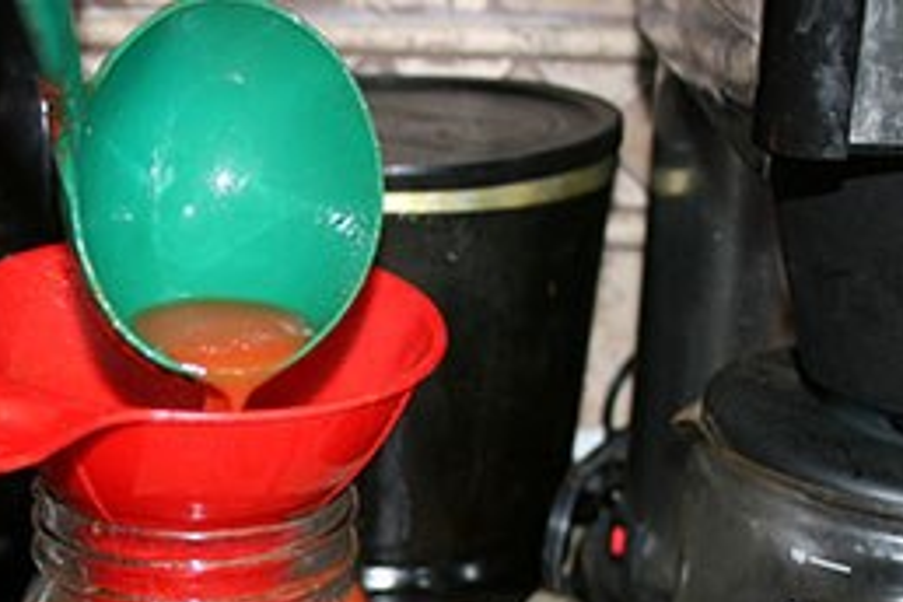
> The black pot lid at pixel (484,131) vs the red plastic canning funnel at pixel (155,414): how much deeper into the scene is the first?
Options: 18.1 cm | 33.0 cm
33.0 cm
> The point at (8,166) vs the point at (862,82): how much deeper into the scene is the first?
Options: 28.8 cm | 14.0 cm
28.8 cm
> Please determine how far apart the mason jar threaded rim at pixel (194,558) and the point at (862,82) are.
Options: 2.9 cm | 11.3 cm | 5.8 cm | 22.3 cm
22.3 cm
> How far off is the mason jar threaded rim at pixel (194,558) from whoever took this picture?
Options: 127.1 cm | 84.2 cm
84.2 cm
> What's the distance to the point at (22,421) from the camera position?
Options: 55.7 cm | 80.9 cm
80.9 cm
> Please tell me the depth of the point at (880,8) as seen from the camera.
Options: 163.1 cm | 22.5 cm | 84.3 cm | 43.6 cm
84.3 cm
